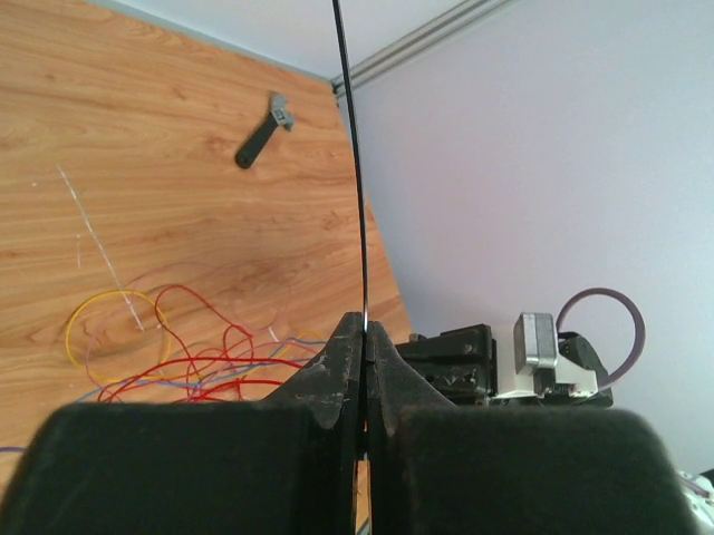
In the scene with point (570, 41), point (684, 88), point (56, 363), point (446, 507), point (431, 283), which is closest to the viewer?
point (446, 507)

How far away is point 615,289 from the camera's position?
750 millimetres

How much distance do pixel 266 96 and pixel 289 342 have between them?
15.33 inches

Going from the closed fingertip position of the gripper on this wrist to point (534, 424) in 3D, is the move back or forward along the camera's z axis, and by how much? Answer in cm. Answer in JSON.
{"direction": "back", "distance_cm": 11.6}

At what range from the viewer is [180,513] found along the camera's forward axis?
30mm

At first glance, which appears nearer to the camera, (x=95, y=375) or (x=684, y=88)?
(x=95, y=375)

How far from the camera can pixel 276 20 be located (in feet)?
2.116

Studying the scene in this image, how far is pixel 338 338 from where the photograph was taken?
0.120 m

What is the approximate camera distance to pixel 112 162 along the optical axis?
0.434 m

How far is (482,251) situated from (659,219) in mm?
294

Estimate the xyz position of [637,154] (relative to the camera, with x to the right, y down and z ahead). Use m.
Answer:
(0.447, -0.191, 0.704)

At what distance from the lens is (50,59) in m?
0.409

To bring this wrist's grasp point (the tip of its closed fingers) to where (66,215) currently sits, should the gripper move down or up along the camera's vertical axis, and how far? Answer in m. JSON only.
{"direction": "up", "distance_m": 0.068}

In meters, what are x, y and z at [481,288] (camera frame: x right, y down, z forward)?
(0.231, 0.033, 0.858)

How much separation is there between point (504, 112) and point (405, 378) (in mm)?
803

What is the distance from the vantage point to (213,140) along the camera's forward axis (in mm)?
562

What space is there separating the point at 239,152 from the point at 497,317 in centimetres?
56.3

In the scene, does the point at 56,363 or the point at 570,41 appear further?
the point at 570,41

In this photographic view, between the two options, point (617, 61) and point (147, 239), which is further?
point (617, 61)

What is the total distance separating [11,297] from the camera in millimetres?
334

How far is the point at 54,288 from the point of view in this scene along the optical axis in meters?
0.360

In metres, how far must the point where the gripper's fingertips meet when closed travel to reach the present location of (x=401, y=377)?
0.057

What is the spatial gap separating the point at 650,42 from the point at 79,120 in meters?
0.797

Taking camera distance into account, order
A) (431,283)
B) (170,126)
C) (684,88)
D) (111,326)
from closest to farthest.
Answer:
(111,326)
(170,126)
(684,88)
(431,283)

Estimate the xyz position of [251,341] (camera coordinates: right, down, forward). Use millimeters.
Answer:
(-136, 85, 527)

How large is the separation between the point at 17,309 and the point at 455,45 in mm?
793

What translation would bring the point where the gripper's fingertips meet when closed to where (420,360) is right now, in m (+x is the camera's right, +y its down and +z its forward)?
(0.049, 0.058, 0.227)
